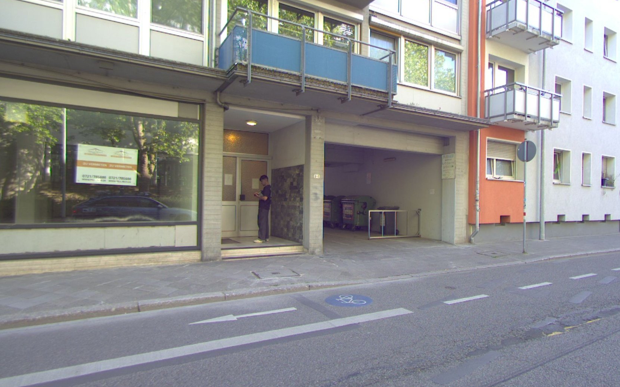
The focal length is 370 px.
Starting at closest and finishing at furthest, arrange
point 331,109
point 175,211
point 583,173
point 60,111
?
point 60,111 → point 331,109 → point 175,211 → point 583,173

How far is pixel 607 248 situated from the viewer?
37.4 ft

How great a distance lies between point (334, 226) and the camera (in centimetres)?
1549

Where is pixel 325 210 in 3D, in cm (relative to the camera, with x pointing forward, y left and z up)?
(1656, -73, -74)

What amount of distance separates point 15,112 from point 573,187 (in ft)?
59.4

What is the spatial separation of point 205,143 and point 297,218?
296 centimetres

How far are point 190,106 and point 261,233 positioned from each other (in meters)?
3.54

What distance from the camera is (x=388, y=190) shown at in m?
14.8

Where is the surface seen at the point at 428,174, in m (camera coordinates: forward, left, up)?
(12.79, -4.17, 0.63)

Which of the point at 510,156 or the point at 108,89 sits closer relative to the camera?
the point at 108,89

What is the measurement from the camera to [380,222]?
46.1ft

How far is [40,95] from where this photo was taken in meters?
6.77

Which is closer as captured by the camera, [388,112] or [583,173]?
[388,112]

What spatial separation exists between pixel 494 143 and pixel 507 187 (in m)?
1.55

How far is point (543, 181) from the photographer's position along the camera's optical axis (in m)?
13.8

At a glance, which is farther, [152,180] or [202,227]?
[152,180]

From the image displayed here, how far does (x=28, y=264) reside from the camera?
670 centimetres

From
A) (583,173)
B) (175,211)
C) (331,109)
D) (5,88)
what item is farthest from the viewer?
(583,173)

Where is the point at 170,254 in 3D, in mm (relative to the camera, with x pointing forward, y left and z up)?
(7839, 2902, -1227)

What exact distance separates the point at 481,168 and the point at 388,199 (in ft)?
12.7

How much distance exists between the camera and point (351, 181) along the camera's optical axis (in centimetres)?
1703

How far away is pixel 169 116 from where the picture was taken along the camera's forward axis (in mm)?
7769

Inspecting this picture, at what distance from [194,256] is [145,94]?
11.0 ft
